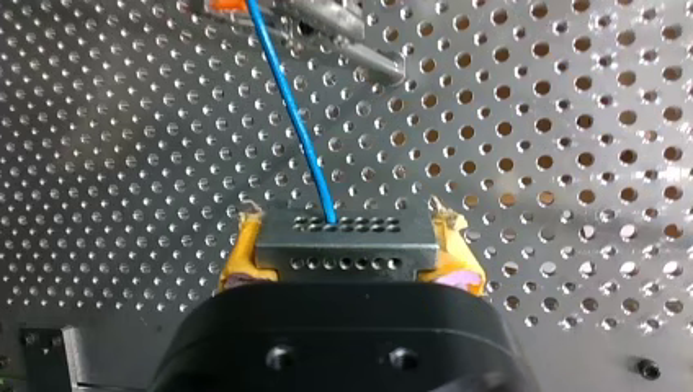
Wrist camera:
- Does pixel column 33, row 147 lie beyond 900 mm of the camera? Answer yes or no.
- No
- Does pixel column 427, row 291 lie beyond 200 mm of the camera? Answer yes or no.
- No
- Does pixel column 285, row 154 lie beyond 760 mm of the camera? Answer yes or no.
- No
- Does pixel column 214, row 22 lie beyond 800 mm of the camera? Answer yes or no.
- No
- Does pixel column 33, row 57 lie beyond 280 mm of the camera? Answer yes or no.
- Yes
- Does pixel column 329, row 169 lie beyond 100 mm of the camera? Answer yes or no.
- Yes
